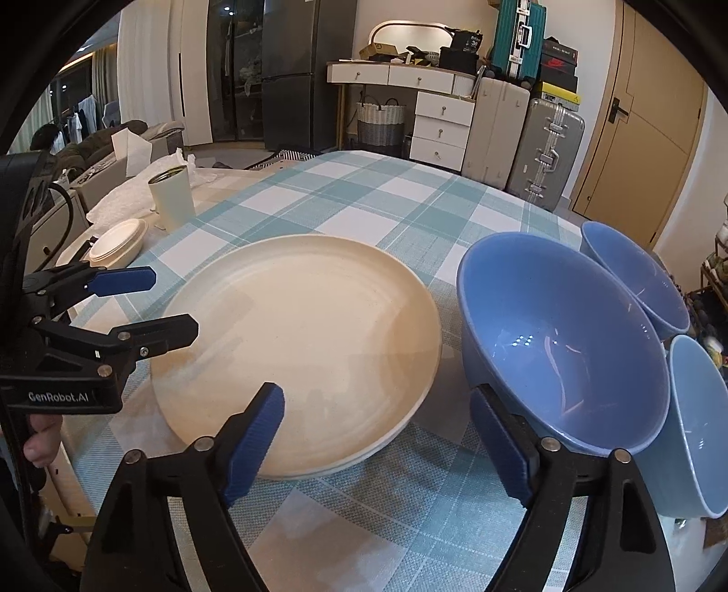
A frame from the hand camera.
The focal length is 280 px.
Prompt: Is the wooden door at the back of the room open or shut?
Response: The door is shut.

Prompt: Which is the more faraway one, the cream tumbler at (172, 196) or point (275, 538)?
Response: the cream tumbler at (172, 196)

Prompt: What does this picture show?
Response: A table with a checked cloth holds a large cream plate and several blue bowls, with black gripper fingers in front and suitcases, drawers and a door in the background.

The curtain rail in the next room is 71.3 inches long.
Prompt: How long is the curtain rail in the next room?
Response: It is 71.3 inches long.

